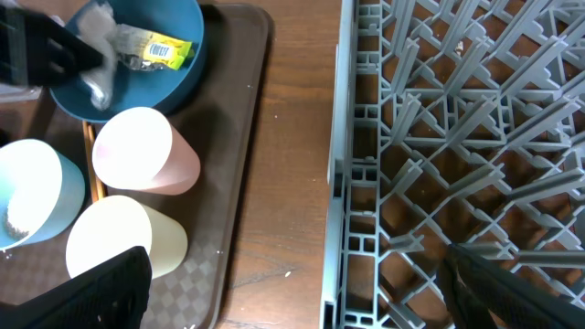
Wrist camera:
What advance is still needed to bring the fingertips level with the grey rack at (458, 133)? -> About 18.3 cm.
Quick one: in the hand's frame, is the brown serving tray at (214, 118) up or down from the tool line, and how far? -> Down: 2.7 cm.
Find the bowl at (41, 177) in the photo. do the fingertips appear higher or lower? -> Lower.
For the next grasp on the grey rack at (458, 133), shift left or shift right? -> Right.
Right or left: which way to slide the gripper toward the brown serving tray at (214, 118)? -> Left.
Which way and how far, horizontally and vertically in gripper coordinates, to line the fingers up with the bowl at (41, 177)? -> Left: 29.9 cm, down: 9.1 cm.
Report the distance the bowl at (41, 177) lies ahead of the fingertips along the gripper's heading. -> About 23.8 cm.
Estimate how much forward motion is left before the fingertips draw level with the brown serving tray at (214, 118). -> About 27.1 cm.
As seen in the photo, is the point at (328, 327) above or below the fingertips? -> Below.
